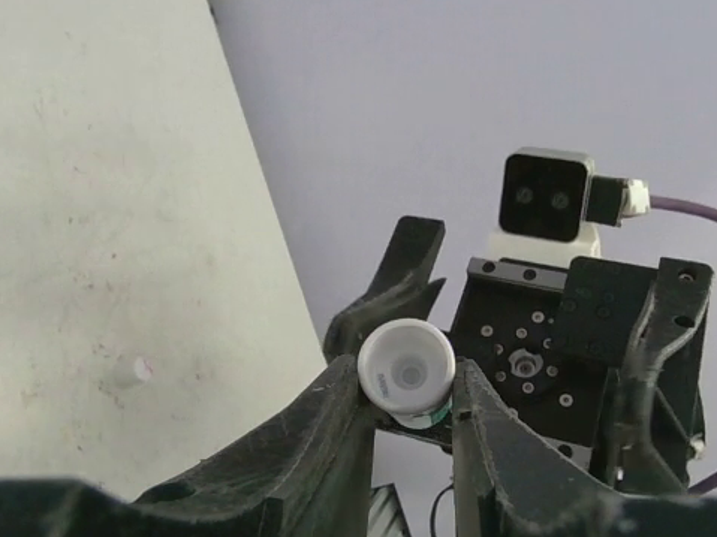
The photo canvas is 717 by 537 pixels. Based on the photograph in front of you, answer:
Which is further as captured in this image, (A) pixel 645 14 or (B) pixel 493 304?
(A) pixel 645 14

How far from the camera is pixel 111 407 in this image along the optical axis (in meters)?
0.503

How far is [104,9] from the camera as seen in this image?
0.647 meters

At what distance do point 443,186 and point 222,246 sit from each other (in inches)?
11.86

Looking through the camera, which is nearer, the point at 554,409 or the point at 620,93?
the point at 554,409

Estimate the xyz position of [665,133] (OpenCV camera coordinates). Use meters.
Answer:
(0.376, -0.166, 0.763)

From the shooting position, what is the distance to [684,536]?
3.0cm

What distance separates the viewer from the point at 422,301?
27.2 centimetres

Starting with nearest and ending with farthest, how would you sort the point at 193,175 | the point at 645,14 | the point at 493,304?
the point at 493,304, the point at 193,175, the point at 645,14

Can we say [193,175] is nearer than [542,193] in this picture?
No

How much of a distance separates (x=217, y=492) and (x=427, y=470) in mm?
862

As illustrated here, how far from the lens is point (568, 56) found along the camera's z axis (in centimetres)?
78.5

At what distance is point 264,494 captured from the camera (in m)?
0.074

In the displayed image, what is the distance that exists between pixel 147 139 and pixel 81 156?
0.318 feet

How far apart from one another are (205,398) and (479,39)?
0.541 meters

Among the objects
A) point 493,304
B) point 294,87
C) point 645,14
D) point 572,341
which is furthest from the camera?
point 294,87

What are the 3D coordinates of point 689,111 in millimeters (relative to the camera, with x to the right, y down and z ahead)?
(402, -191, 753)

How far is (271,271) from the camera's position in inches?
31.35

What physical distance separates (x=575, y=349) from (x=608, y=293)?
0.030 metres

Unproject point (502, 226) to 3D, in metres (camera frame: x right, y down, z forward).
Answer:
(0.073, -0.021, 0.325)

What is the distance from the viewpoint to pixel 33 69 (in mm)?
539

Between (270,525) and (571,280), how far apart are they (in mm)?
241

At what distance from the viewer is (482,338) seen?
0.298m
